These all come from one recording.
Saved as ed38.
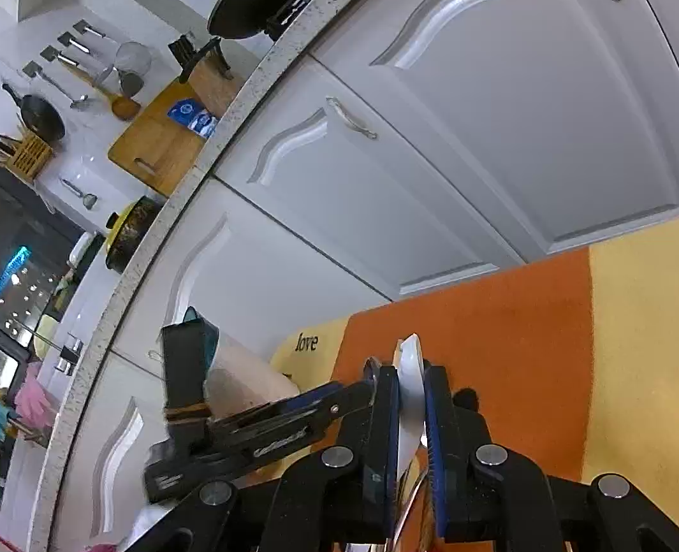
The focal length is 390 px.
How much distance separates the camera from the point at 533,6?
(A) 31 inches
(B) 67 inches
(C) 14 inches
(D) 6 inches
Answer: (C) 14 inches
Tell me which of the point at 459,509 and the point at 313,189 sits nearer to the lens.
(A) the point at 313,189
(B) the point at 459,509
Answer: (B) the point at 459,509
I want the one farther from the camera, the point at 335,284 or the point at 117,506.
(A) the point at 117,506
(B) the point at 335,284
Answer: (B) the point at 335,284
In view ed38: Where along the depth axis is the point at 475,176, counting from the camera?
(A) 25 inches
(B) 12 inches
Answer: (A) 25 inches
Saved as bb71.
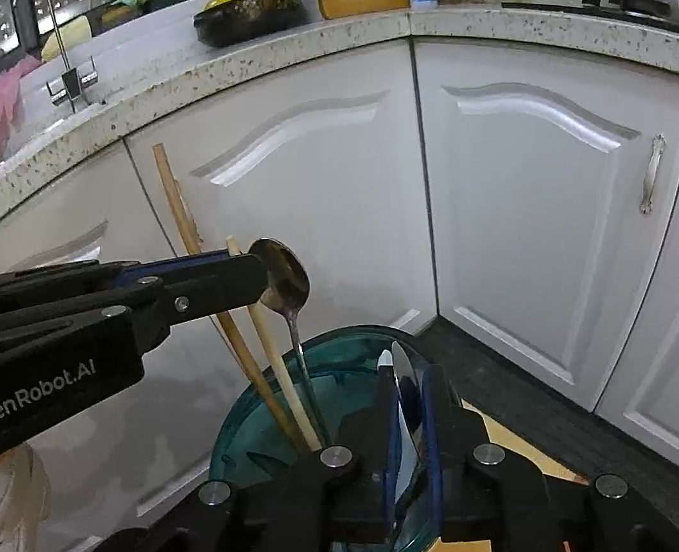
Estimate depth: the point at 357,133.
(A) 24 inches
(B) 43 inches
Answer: (A) 24 inches
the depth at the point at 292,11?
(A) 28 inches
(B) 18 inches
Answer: (A) 28 inches
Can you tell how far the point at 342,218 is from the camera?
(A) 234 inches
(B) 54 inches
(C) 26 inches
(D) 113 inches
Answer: (C) 26 inches
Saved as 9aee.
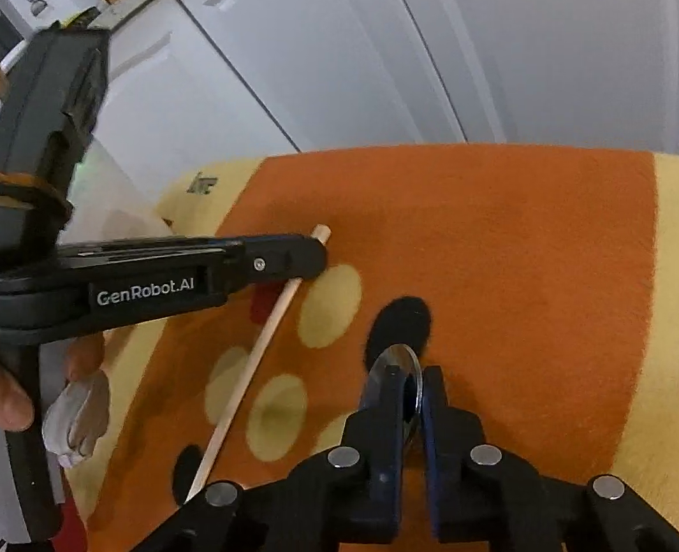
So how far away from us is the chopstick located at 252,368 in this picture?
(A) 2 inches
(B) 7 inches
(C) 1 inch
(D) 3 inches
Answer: (B) 7 inches
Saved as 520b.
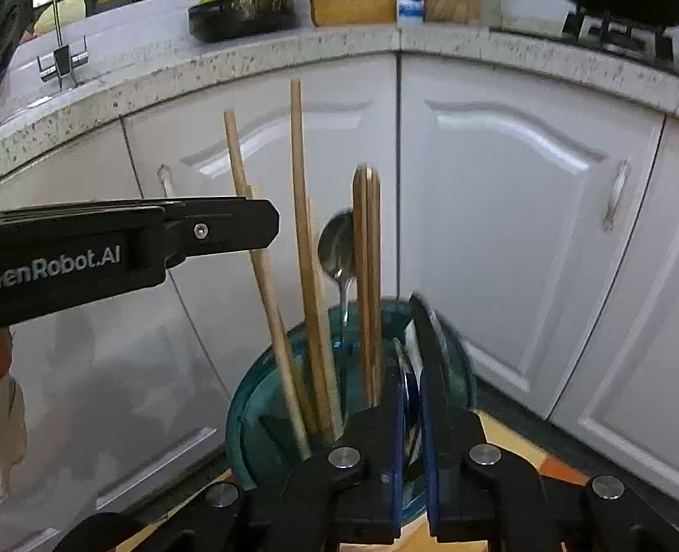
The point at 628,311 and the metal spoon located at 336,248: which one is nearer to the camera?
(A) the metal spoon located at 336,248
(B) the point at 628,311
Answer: (A) the metal spoon located at 336,248
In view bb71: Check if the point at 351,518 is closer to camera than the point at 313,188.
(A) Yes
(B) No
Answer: (A) Yes
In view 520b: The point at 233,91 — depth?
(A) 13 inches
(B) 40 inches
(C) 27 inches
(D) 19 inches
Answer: (D) 19 inches
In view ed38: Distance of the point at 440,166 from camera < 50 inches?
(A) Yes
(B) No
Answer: (A) Yes
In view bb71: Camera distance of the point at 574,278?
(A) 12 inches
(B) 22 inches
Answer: (B) 22 inches
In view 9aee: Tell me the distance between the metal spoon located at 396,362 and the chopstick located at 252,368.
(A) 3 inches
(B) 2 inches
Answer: (A) 3 inches
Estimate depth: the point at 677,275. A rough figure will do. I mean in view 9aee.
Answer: 4 inches.
